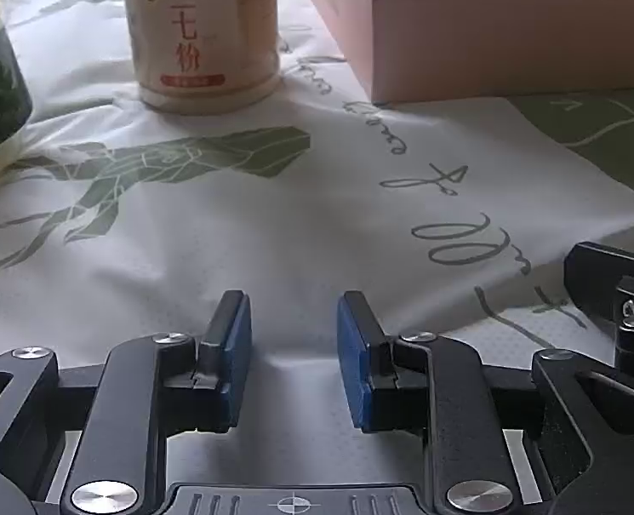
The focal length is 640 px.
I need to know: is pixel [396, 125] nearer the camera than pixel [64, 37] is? yes
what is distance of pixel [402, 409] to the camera roughly 10.8 centimetres
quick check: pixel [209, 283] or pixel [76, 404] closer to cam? pixel [76, 404]
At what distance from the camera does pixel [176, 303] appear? roughly 18.0 centimetres
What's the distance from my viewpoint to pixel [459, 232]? roughly 20.3 centimetres
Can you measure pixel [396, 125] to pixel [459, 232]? roughly 7.8 centimetres
